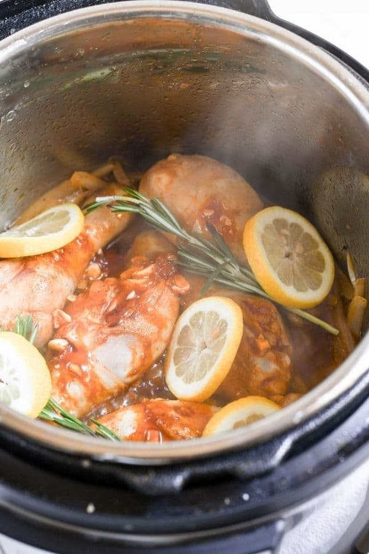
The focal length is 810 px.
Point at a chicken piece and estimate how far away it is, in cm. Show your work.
Location: (113, 334)
Edges: (58, 401), (171, 264)
Apparent span = sqrt((171 - 58)^2 + (401 - 264)^2) = 178 px
Physical span: about 10.0 cm
Depth = focal length * physical span / apparent span = 810 * 10.0 / 178 = 45.5 cm
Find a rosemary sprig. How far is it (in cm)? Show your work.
Location: (197, 248)
Edges: (99, 197), (337, 333)
Apparent span = sqrt((337 - 99)^2 + (333 - 197)^2) = 274 px
Physical span: about 16.6 cm
Depth = focal length * physical span / apparent span = 810 * 16.6 / 274 = 49.1 cm
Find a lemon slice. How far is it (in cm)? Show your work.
Location: (203, 348)
Edges: (180, 398), (224, 298)
Apparent span = sqrt((224 - 180)^2 + (398 - 298)^2) = 109 px
Physical span: about 5.9 cm
Depth = focal length * physical span / apparent span = 810 * 5.9 / 109 = 43.8 cm
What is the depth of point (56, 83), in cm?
48.1
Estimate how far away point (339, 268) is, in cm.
49.4
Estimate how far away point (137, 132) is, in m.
0.534
